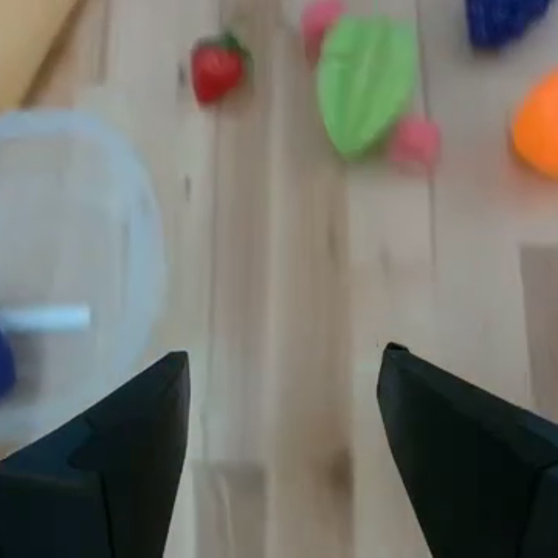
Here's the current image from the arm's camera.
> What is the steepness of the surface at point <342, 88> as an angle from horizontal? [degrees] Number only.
28
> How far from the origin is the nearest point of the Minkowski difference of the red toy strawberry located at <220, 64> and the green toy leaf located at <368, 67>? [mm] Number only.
44
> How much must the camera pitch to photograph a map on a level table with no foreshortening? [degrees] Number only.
15
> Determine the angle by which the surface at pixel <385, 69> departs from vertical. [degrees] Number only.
68
